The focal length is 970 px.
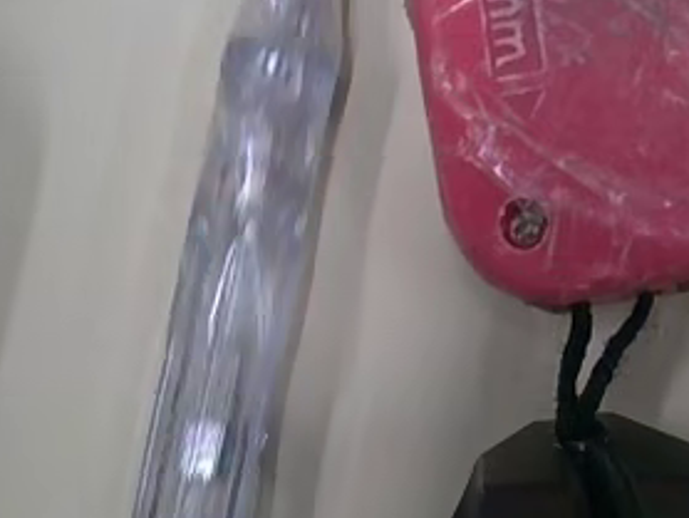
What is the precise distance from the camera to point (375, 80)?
112 millimetres

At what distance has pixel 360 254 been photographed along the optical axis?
4.33 inches

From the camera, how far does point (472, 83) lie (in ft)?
0.300

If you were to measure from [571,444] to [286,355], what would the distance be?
0.118 feet

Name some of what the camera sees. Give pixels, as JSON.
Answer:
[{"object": "cord", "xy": [596, 355]}]

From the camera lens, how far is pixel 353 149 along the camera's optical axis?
11.2 centimetres

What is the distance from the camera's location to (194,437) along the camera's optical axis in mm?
112

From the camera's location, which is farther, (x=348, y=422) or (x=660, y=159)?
(x=348, y=422)

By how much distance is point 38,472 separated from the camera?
0.119m

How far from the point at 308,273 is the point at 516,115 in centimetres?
3.3

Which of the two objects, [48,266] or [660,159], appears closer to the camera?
[660,159]

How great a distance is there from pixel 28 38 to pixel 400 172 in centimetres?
5.0

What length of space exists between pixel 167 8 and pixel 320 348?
0.145 ft

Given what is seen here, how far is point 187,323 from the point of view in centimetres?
11.4

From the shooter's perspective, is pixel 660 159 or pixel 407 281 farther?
pixel 407 281

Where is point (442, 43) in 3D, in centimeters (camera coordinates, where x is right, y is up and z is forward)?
(0.9, 2.0, 9.3)

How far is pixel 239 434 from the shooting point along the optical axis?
0.110 meters

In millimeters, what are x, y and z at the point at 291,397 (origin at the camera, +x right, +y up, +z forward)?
(-6, -16, 111)
